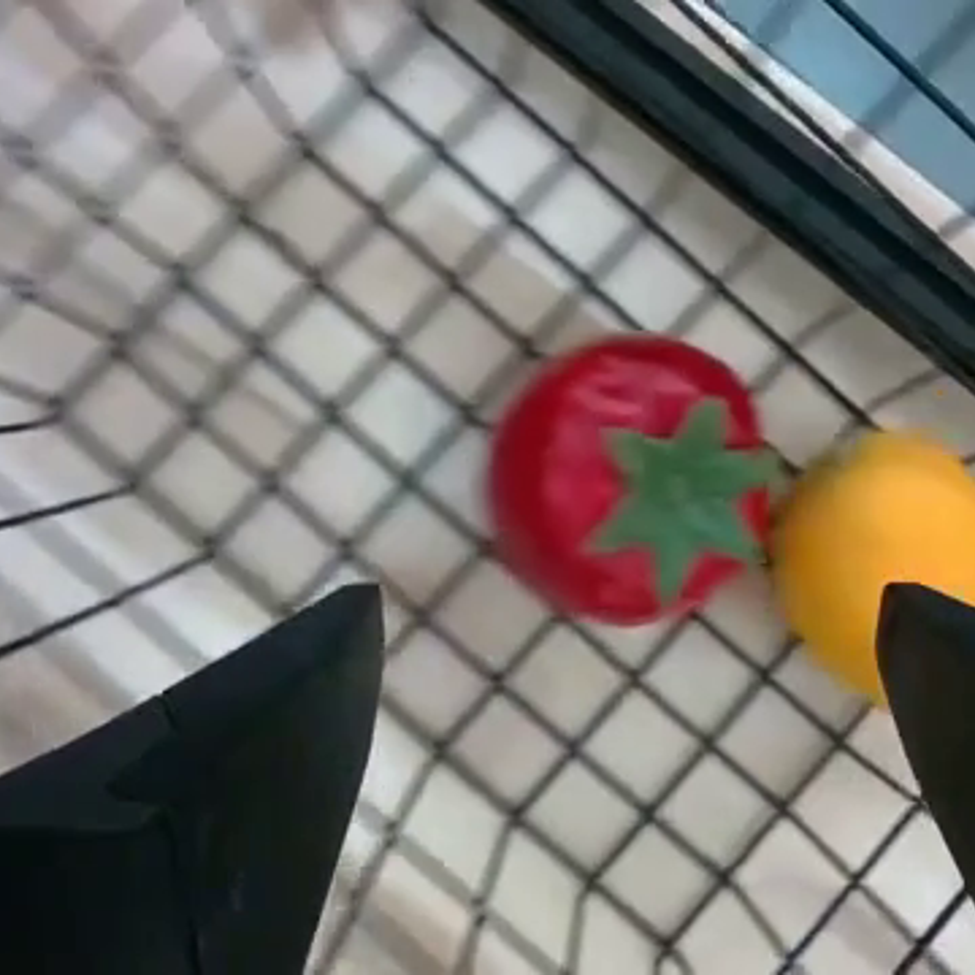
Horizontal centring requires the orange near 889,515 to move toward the left.
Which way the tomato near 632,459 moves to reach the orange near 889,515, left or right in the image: right.
